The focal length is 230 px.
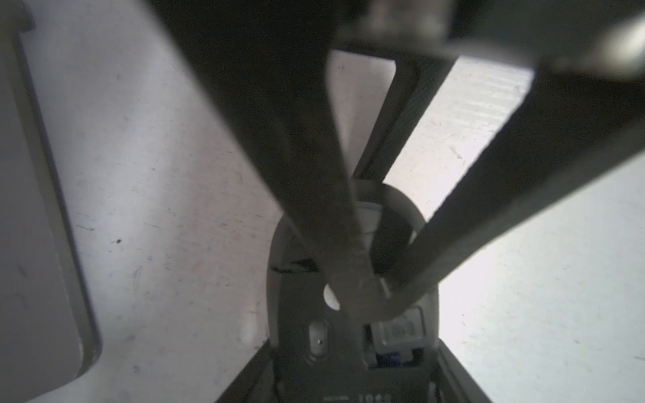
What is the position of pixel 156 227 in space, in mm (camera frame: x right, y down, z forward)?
(-81, 9, 105)

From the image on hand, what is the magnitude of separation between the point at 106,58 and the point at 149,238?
0.283ft

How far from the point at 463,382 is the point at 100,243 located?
155 mm

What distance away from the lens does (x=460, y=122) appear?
0.346 feet

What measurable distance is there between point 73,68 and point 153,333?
126 mm

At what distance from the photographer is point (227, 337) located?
10.2 centimetres

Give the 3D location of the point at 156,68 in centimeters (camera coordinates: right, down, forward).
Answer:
(-8.4, -6.3, 11.0)

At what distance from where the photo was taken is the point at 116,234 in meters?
0.105

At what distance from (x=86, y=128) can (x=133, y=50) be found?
4.2 cm

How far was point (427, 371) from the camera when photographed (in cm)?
7.8

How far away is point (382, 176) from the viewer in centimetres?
8.9

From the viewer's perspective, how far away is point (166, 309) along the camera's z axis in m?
0.103

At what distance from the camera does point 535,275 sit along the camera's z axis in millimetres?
102

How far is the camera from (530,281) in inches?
4.02

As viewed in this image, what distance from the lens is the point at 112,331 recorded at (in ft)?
0.337

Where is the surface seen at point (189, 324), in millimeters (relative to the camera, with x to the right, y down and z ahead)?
(-64, 50, 103)

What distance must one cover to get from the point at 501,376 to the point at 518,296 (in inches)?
1.35

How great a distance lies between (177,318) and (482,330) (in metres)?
0.139
